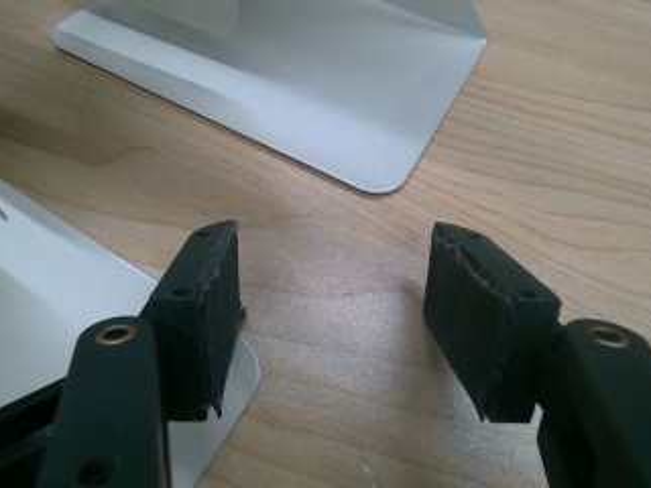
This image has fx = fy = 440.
- Work out which of pixel <560, 222> and pixel <338, 458> is closer to the camera.
- Pixel <338, 458>.
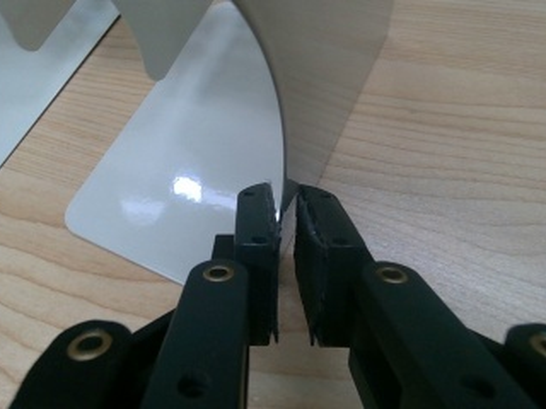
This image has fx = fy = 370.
- Work out which of pixel <14, 322> and pixel <140, 164> is closer to the camera.
- Pixel <14, 322>.
